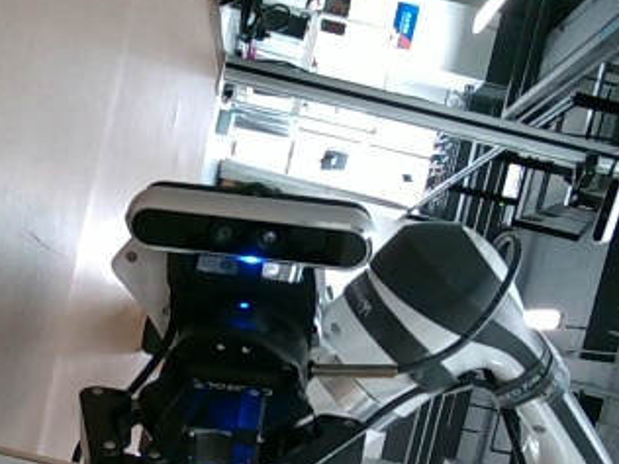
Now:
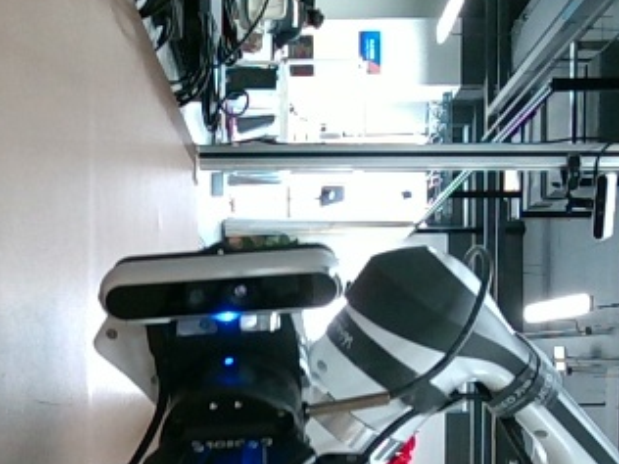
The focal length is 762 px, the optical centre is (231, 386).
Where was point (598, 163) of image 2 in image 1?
[614, 166]
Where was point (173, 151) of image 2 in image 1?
[203, 52]
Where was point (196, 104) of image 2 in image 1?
[236, 9]
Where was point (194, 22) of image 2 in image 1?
out of view
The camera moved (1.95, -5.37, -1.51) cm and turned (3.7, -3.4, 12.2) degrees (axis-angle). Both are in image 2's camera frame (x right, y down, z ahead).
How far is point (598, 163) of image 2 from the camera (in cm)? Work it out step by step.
In image 1: (614, 166)
Lens distortion: small
Without the rotation = (614, 166) rotated by (-3.7, 3.4, -12.2) degrees = (612, 131)
Shift in y = 131 - 163 = -32 px
Pixels from centre = 131 - 386 = -255 px
Depth = (focal length × move down - pixels from centre × move ahead) / shift = (762 × (-5.37) - (-255) × (-1.51)) / (-32) = (-4091.94 - 385.05) / (-32) = -4476.99 / (-32) = 139.9 cm
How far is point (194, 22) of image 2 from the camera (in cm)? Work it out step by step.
In image 1: out of view, so can't triangulate
Depth ≈ 115.8 cm
